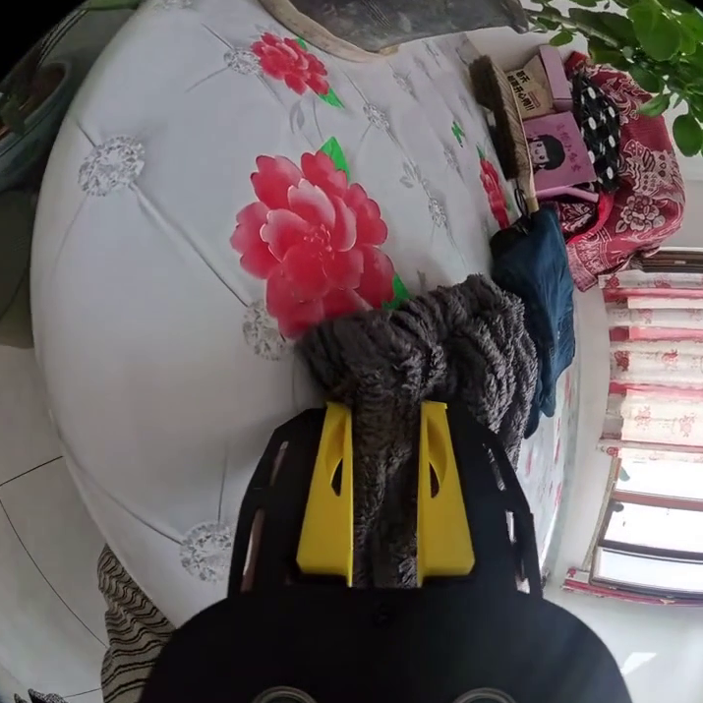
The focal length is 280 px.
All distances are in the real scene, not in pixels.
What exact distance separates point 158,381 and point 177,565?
79mm

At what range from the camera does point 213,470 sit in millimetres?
103

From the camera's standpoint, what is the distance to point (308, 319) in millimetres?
142

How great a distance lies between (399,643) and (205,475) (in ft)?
0.324

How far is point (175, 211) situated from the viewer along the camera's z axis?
98mm

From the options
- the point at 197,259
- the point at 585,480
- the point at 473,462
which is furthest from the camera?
the point at 585,480

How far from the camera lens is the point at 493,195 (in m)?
0.365

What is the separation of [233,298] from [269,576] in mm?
104

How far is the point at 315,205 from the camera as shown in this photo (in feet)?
0.487

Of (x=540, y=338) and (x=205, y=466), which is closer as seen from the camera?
(x=205, y=466)

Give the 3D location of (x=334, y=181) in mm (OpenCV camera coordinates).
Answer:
(-13, -107, 159)

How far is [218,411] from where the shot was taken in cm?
10.8

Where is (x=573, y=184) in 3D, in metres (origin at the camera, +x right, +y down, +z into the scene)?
(0.445, -0.387, 0.414)

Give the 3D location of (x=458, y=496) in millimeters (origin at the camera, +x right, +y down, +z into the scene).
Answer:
(31, 41, 68)

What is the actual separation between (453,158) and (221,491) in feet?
1.256

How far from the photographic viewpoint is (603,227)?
0.488 m

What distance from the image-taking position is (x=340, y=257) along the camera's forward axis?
16.0 cm

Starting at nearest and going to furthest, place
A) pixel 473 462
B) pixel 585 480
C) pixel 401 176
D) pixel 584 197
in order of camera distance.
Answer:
pixel 473 462 < pixel 401 176 < pixel 584 197 < pixel 585 480

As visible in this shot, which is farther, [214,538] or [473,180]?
[473,180]

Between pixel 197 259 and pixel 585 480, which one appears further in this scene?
pixel 585 480

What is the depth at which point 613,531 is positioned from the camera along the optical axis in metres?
1.107

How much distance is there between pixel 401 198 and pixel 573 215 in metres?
0.581

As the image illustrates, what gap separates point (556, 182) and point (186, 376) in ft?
2.341
